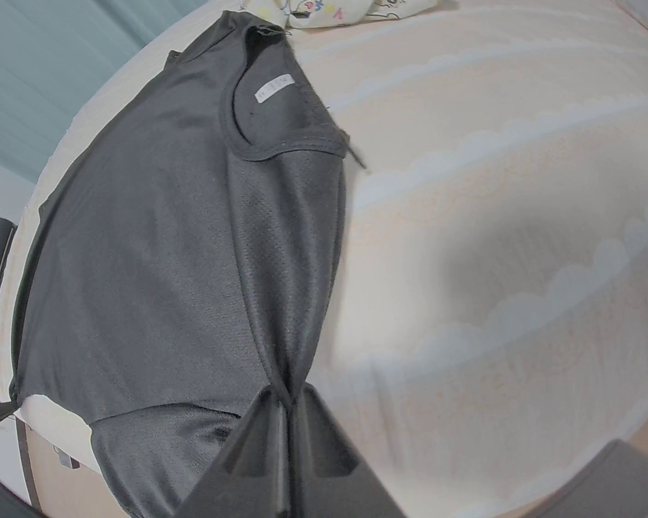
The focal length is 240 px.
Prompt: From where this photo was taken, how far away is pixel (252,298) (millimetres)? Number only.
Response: 101

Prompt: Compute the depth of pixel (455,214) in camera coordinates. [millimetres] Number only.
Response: 99

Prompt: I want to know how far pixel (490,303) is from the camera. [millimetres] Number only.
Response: 84

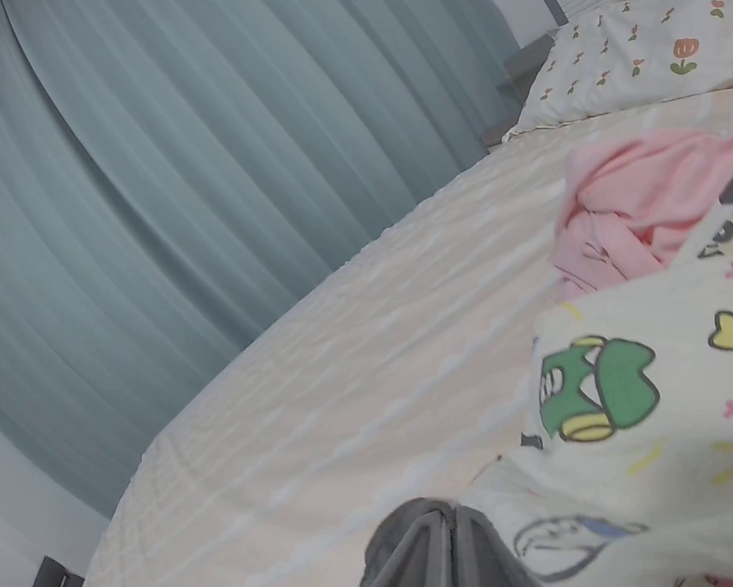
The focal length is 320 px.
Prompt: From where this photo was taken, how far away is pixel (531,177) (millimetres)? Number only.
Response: 482

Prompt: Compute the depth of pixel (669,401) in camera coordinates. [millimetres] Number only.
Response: 62

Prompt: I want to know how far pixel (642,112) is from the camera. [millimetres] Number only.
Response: 394

